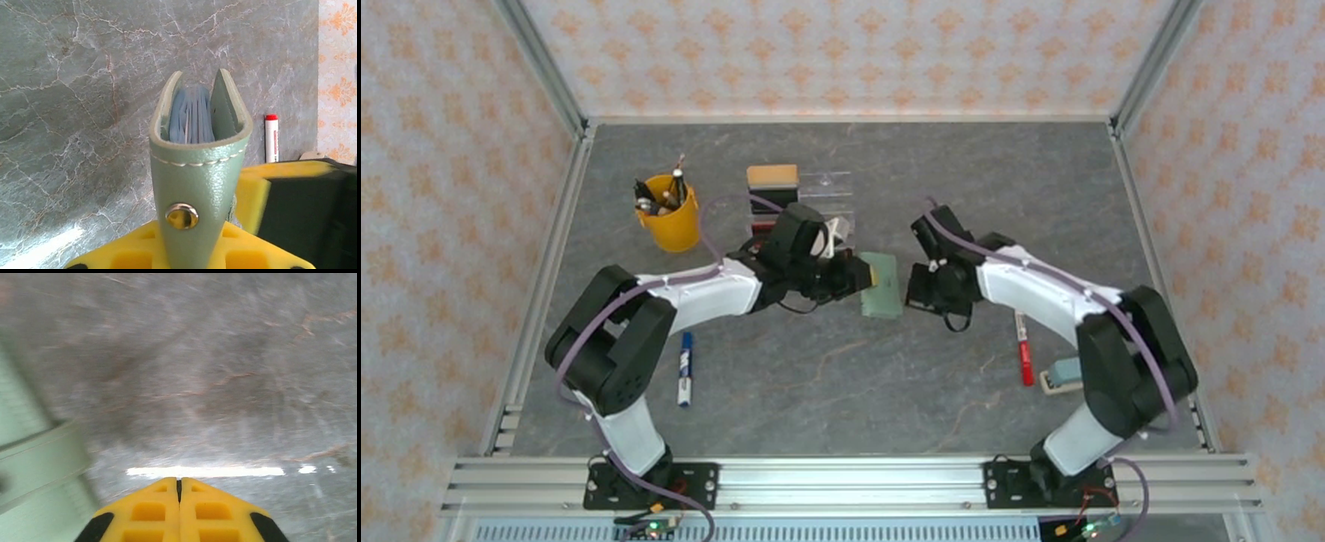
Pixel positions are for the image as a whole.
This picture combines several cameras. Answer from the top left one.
[INFO] the spot at (349, 252) camera range: 132 millimetres
[INFO] direct distance the spot at (3, 158)–the spot at (351, 202): 166 millimetres
[INFO] deeper of the spot at (258, 228) and the spot at (282, 35): the spot at (282, 35)
[INFO] d_depth(the spot at (85, 112), the spot at (3, 158)): 29 millimetres
